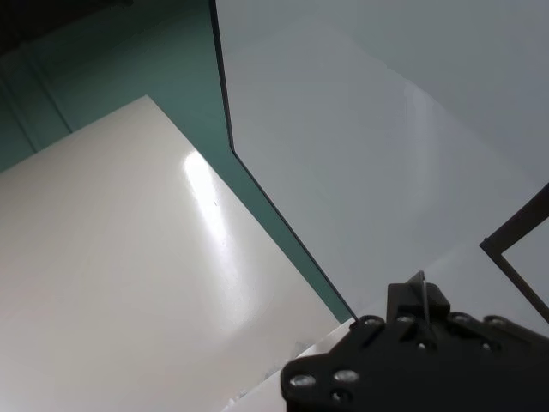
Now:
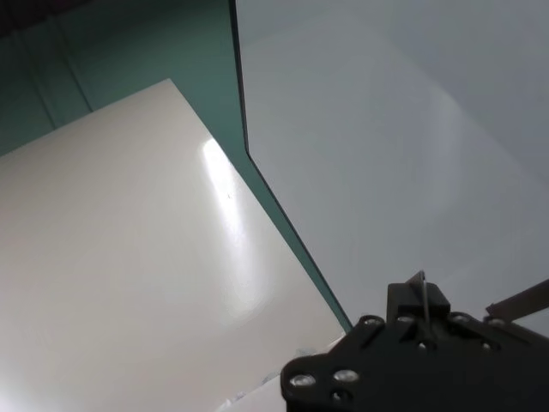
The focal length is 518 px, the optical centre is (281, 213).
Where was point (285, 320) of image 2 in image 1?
[280, 318]
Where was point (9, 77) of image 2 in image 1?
out of view
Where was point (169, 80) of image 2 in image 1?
[147, 96]
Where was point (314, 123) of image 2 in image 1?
[297, 99]
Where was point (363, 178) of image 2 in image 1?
[348, 144]
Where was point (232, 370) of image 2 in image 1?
[231, 371]
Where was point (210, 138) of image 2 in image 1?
[192, 151]
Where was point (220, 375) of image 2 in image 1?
[220, 377]
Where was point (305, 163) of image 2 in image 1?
[291, 145]
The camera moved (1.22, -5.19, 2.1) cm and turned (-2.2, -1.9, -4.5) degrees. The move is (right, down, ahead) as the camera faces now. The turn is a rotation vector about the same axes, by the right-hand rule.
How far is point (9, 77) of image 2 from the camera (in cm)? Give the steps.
In image 1: out of view, so can't triangulate
Depth ≈ 182.5 cm
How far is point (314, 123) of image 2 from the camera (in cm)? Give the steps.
In image 1: (297, 99)
Lens distortion: small
Corrected for the turn = (297, 99) rotated by (2.2, 1.9, 4.5) degrees = (324, 80)
Shift in y = 80 − 123 = -43 px
Pixels from centre = 80 − 213 = -133 px
Depth = (focal length × move down − pixels from centre × move ahead) / shift = (518 × (-5.19) − (-133) × 2.1) / (-43) = (-2688.42 − (-279.3)) / (-43) = -2409.12 / (-43) = 56.0 cm
